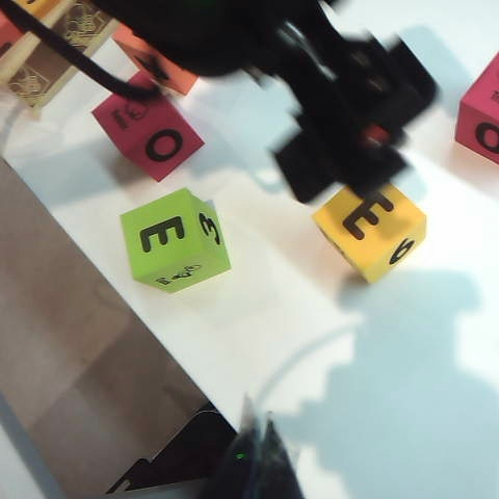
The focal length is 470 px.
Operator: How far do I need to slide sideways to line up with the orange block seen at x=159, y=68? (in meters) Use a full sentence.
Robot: The TCP must translate sideways to align with the orange block seen at x=159, y=68, by 0.115 m left.
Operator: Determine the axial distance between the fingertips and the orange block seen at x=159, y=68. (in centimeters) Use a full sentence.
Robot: The approach-axis offset between the TCP and the orange block seen at x=159, y=68 is 33.4 cm.
